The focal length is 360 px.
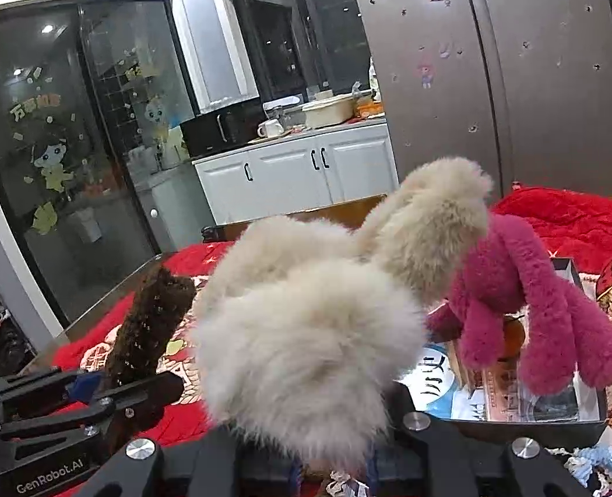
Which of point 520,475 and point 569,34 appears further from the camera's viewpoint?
point 569,34

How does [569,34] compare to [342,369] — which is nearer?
[342,369]

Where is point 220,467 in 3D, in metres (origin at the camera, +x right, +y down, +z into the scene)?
(-0.018, 0.044, 0.062)

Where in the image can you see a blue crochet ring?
(601, 477)

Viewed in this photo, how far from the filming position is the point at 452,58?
3.267ft

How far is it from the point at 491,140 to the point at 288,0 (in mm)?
1675

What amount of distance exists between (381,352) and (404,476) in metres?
0.03

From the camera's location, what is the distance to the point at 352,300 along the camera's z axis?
0.251ft

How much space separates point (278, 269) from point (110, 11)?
2445 mm

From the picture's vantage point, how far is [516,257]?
22.1 cm

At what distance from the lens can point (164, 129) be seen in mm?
2137

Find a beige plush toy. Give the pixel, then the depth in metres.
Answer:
[315, 349], 0.072 metres

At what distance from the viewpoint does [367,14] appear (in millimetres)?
1032

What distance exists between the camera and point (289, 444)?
0.07 metres

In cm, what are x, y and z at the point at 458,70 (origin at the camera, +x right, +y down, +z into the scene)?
(49.6, -59.6, 100.9)

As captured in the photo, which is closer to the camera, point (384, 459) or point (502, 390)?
point (384, 459)

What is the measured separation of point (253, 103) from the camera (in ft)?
6.86

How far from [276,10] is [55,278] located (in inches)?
81.38

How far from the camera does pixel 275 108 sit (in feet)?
6.86
